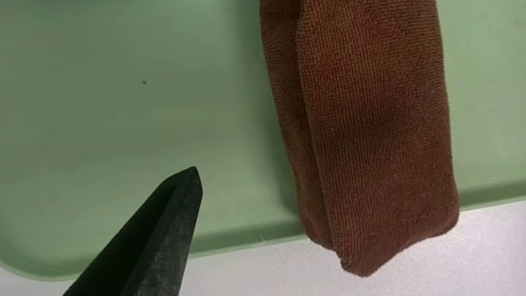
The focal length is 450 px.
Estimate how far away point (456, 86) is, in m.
0.24
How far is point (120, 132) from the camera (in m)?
0.22
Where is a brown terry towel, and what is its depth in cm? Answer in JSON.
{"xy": [348, 7], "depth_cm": 17.1}
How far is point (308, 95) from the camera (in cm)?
17.6
